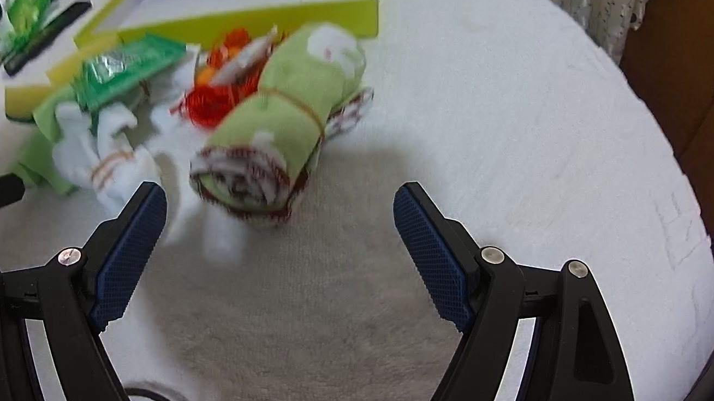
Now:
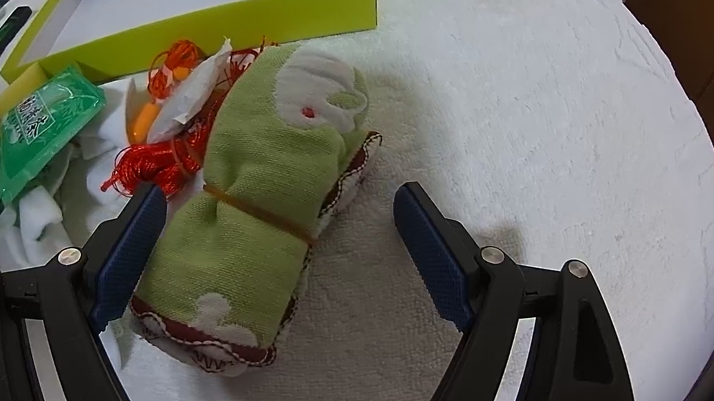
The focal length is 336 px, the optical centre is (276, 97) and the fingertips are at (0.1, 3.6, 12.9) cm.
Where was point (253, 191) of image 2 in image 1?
[293, 87]
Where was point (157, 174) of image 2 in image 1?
[214, 107]
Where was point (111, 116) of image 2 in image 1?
[184, 66]
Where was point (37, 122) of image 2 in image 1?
[121, 62]
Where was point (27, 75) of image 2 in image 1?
[101, 41]
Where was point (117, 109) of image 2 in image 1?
[189, 62]
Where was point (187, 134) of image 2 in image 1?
[239, 84]
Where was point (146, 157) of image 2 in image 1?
[208, 94]
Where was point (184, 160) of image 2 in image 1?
[236, 99]
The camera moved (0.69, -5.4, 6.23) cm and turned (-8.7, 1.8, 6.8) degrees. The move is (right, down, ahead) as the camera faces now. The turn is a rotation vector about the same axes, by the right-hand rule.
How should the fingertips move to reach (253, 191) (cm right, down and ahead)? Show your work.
Match in image 1: (293, 87)
Lens distortion: small
With the camera's turn undone = (293, 87) rotated by (8.7, -1.8, -6.8) degrees = (278, 34)
Parallax in y = 34 − 191 = -157 px
Pixels from centre = 34 − 97 = -63 px
Depth = (focal length × move down − pixels from centre × move ahead) ÷ parallax = (336 × (-5.4) − (-63) × 6.23) ÷ (-157) = (-1814.4 − (-392.49)) ÷ (-157) = -1421.91 ÷ (-157) = 9.1 cm
Right of the camera = (x − centre x) × depth ÷ focal length = (253 − 276) × 9.1 ÷ 336 = -0.6 cm
Down from the camera = (y − centre y) × depth ÷ focal length = (191 − 97) × 9.1 ÷ 336 = 2.5 cm
From the fingertips = (right, down, depth) − fingertips = (-0.6, 2.5, 9.1) − (0.1, 3.6, 12.9) = (-0.7, -1.1, -3.8) cm
Would the fingertips close on that exact spot? no
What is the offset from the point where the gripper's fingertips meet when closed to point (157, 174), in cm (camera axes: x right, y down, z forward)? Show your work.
Match in image 1: (214, 107)
Lens distortion: small
With the camera's turn undone = (214, 107) rotated by (8.7, -1.8, -6.8) degrees = (201, 64)
Parallax in y = 64 − 174 = -110 px
Pixels from centre = 64 − 97 = -33 px
Depth = (focal length × move down − pixels from centre × move ahead) ÷ parallax = (336 × (-5.4) − (-33) × 6.23) ÷ (-110) = (-1814.4 − (-205.59)) ÷ (-110) = -1608.81 ÷ (-110) = 14.6 cm
Right of the camera ≈ -5.5 cm
Down from the camera ≈ 3.5 cm
From the fingertips = (right, down, depth) − fingertips = (-5.5, 3.5, 14.6) − (0.1, 3.6, 12.9) = (-5.6, -0.1, 1.7) cm
Would the fingertips close on that exact spot? no
